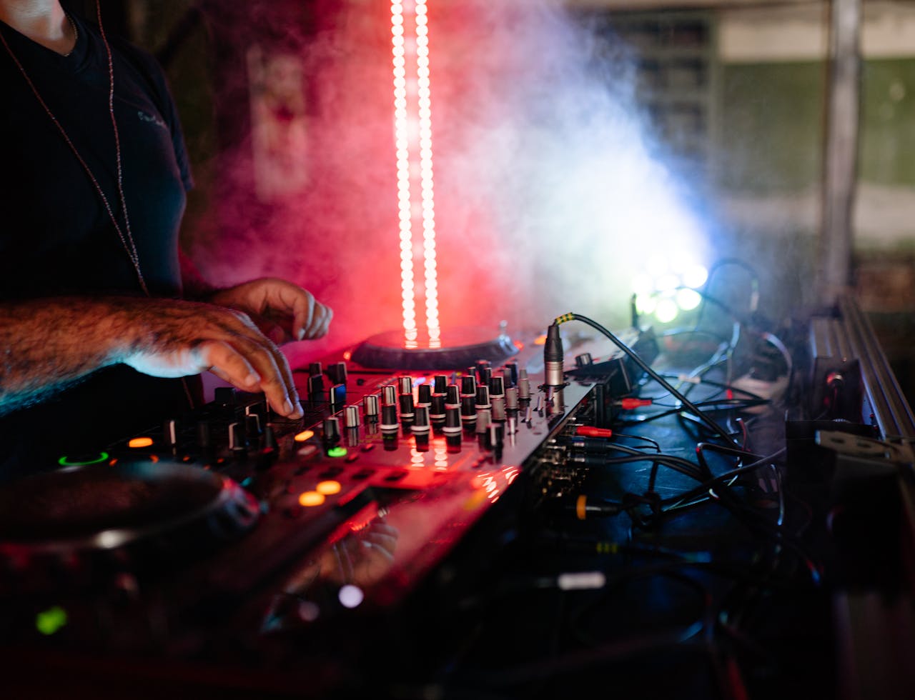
distance from camera to the black cable @ (649, 372), in centimetres? Round it. ~118 cm
